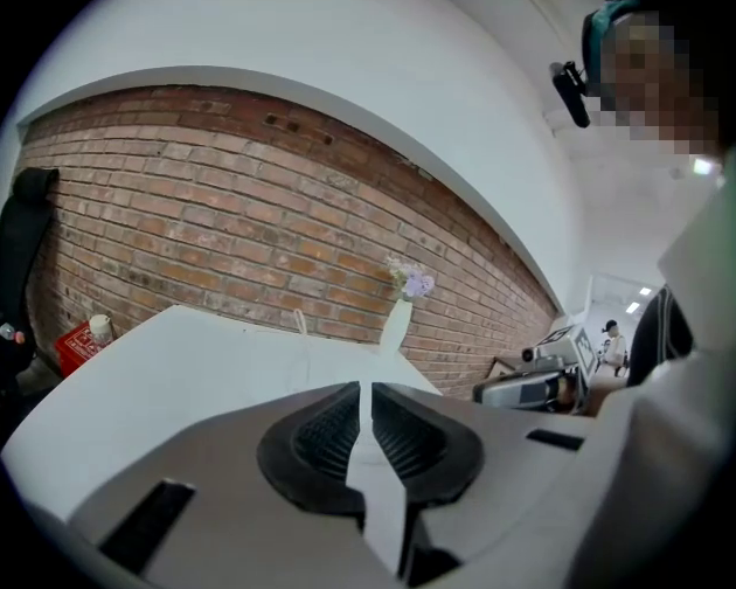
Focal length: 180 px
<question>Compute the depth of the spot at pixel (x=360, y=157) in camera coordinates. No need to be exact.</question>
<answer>50 centimeters.</answer>
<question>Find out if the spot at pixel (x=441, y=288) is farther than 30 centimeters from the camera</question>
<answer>Yes</answer>
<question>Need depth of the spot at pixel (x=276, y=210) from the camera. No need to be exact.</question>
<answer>Maybe 46 centimeters.</answer>
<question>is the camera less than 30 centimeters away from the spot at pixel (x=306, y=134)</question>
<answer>No</answer>
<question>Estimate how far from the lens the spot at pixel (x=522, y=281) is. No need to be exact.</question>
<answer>I'd say 105 centimeters.</answer>
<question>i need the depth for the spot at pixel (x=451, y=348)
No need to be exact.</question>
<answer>Its depth is about 88 centimeters.</answer>
